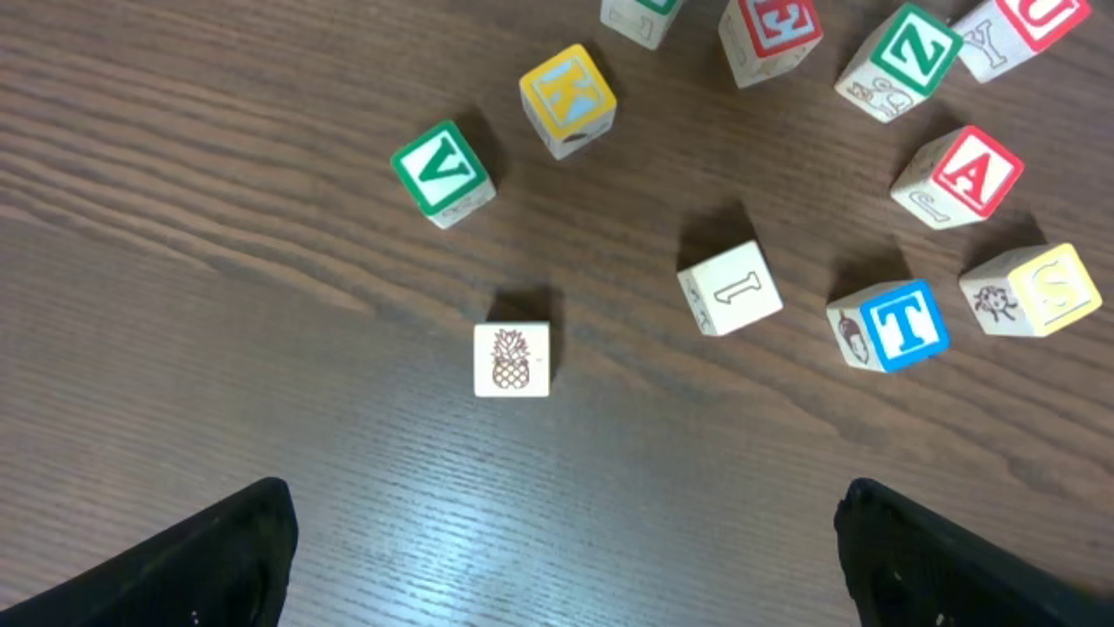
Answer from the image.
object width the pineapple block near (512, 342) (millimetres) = 30
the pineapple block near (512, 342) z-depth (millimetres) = 228
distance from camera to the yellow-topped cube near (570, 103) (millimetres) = 229
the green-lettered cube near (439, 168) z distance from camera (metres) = 0.229
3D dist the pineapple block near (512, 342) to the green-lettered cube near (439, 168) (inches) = 3.0
